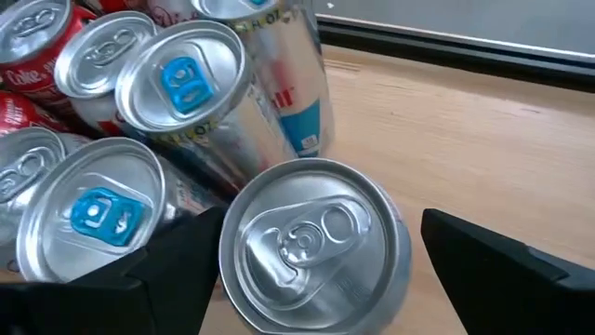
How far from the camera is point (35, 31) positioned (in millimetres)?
162

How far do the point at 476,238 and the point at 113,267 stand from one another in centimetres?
8.7

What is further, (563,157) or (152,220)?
(563,157)

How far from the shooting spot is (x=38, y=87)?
0.16 m

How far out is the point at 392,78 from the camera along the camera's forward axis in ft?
1.00

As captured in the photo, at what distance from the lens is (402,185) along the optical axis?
0.21 metres

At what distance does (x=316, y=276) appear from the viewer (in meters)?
0.09

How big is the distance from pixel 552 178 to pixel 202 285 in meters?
0.23

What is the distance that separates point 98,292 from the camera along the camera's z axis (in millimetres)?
47

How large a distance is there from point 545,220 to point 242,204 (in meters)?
0.20

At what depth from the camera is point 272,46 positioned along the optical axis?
0.13m

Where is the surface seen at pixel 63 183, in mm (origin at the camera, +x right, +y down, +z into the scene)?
(-82, 6, 102)

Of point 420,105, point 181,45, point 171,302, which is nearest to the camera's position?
point 171,302

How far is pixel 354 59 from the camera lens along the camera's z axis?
1.064ft

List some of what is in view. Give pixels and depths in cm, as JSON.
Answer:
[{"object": "can", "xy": [311, 247], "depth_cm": 9.1}]

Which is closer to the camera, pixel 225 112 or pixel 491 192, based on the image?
pixel 225 112

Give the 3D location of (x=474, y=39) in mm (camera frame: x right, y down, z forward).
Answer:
(166, -124, 289)

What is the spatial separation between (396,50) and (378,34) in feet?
0.08
